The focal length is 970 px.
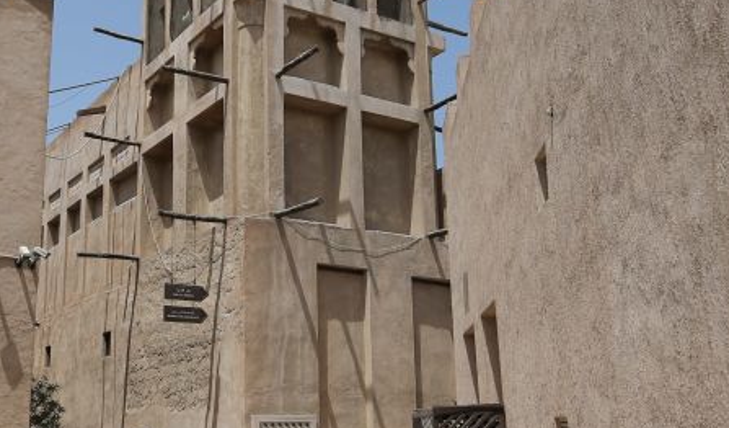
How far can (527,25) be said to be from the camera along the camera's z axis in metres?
5.42

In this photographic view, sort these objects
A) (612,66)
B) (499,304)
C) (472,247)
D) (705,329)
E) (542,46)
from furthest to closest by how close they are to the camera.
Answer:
(472,247)
(499,304)
(542,46)
(612,66)
(705,329)

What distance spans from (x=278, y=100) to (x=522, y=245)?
8.50 meters

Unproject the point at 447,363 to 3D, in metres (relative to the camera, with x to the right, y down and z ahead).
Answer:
(1.16, 2.14, 14.12)

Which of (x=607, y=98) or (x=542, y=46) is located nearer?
(x=607, y=98)

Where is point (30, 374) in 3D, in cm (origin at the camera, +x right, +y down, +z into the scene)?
(-361, 173, 1014)

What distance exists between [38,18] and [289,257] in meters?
4.54

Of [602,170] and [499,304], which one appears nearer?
[602,170]

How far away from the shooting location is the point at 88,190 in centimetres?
1922

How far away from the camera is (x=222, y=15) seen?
1445cm

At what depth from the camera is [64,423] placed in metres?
18.8

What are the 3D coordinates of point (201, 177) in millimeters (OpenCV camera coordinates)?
(-2582, -581, 15000)

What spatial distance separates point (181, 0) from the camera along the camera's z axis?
16.3 m

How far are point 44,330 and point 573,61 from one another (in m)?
18.6

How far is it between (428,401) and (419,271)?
186cm

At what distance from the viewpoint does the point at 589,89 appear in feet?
13.6

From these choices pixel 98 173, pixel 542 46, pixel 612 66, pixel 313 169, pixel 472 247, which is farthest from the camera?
pixel 98 173

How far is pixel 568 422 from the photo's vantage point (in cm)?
479

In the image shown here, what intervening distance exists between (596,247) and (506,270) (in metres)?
2.33

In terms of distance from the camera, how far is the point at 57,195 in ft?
70.9

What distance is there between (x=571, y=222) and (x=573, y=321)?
17.9 inches

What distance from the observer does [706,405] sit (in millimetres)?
2965

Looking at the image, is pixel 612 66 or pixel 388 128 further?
pixel 388 128
